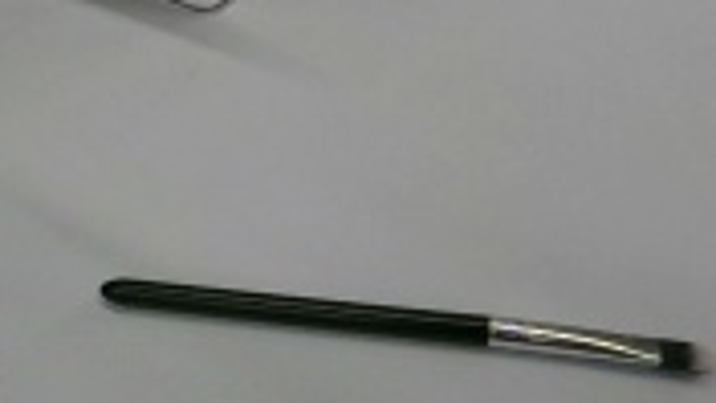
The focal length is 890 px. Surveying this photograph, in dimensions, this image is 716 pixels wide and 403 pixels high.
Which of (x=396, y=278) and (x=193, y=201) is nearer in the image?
(x=396, y=278)

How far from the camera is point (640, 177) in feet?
0.87

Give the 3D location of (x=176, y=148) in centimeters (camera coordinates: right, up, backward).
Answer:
(-5.8, 1.7, -27.7)

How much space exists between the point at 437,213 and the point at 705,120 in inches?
3.63

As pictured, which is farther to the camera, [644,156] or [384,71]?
[384,71]

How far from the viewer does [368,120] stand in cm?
28.4

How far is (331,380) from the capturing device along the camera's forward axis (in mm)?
218

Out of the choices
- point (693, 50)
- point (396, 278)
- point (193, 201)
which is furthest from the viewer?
point (693, 50)

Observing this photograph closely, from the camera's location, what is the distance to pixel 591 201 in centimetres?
25.9

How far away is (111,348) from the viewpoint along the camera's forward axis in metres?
0.23

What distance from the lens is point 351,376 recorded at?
0.22 m

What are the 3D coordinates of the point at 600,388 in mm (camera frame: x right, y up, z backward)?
(57, -45, -216)

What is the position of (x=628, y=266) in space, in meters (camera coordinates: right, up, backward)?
(0.072, -0.017, -0.242)

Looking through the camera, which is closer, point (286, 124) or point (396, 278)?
point (396, 278)

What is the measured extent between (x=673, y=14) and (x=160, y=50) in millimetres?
181

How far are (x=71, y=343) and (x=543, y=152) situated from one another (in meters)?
0.15

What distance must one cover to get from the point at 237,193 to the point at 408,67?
79 millimetres

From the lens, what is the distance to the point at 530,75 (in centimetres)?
29.9

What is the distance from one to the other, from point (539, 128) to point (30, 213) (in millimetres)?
157

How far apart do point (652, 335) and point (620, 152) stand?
0.07 meters

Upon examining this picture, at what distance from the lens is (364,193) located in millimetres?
262

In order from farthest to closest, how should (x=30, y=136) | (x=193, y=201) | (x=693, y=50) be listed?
(x=693, y=50) > (x=30, y=136) > (x=193, y=201)

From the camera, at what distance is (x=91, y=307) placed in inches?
9.23
